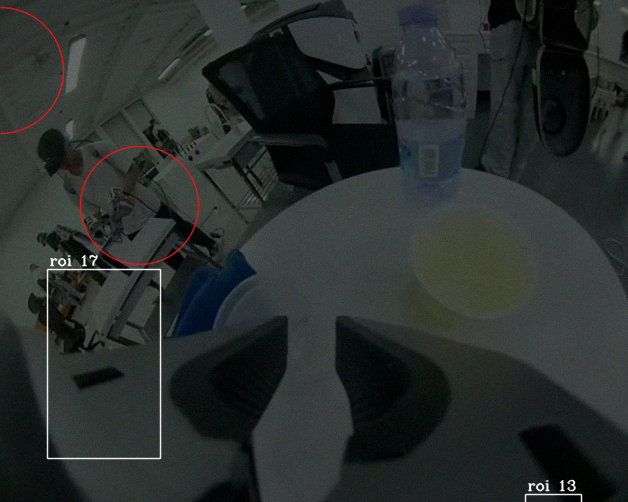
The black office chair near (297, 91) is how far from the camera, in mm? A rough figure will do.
658
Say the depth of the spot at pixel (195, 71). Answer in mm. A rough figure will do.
3177
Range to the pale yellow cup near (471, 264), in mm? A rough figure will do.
97
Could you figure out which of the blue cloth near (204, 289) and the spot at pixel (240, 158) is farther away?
spot at pixel (240, 158)
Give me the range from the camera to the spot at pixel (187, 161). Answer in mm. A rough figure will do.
2790
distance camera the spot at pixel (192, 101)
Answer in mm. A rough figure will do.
3877
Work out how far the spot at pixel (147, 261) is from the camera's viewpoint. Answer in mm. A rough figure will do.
778
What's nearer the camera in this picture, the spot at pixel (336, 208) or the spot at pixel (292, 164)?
spot at pixel (336, 208)
